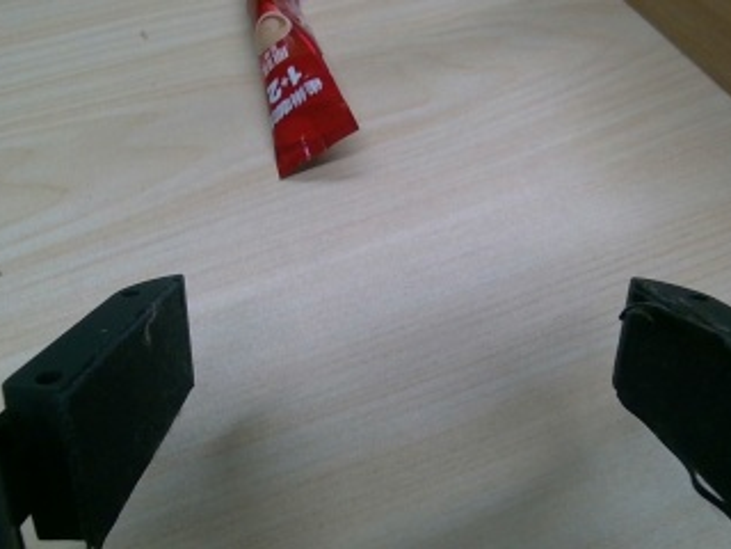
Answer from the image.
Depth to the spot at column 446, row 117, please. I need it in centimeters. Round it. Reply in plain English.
15 cm from the camera.
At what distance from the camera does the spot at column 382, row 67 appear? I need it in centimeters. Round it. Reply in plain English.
Depth: 17 cm.
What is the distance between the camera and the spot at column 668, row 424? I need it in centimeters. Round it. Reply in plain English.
Close to 8 cm.
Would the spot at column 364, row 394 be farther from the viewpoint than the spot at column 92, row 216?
No
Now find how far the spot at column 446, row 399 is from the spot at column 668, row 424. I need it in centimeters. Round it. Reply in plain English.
Around 4 cm, point to point.
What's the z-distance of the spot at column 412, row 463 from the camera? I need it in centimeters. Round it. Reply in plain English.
It's 10 cm away.
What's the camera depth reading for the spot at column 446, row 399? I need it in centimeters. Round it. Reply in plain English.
Somewhere near 11 cm.
